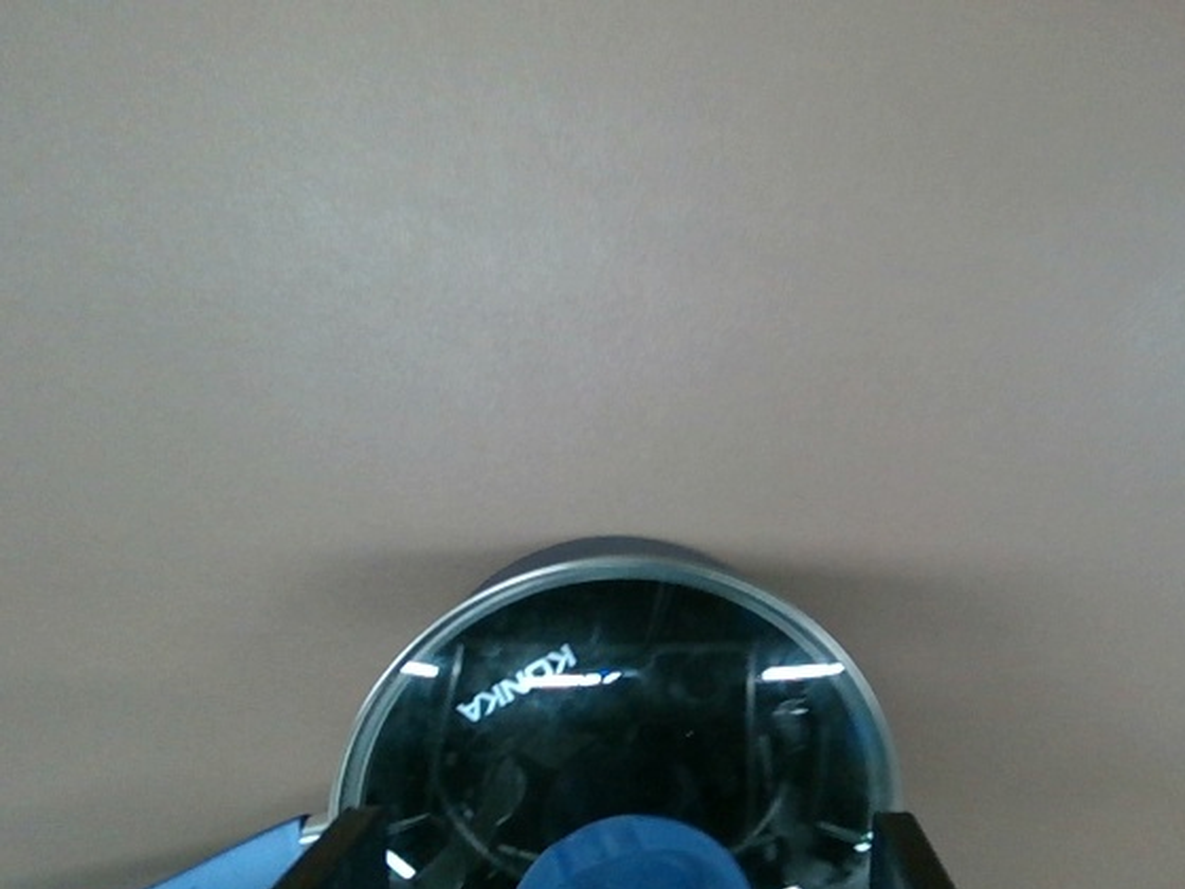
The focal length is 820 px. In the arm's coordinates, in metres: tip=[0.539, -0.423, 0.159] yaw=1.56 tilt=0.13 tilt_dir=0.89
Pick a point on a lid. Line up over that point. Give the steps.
Lid: at (618, 678)
Spot straight below the gripper: (620, 678)
Gap right in the image ≈ -0.001 m
Gap up in the image ≈ 0.000 m
Image right, in the arm's axes = (cos(yaw), sin(yaw)) = (cos(1.56), sin(1.56)) = (0.011, 1.000)
Image up, in the arm's axes = (-sin(yaw), cos(yaw)) = (-1.000, 0.011)
Move = gap right × image right + gap up × image up = -0.001 × (0.011, 1.000) + 0.000 × (-1.000, 0.011) = (0.000, -0.001) m
Target = tip + move = (0.539, -0.423) + (0.000, -0.001) = (0.539, -0.424) m
Distance to move = √(0.000² + (-0.001)²) = 0.001 m
Lined up before moving (within 0.02 m)? 0.001 < 0.02, so yes
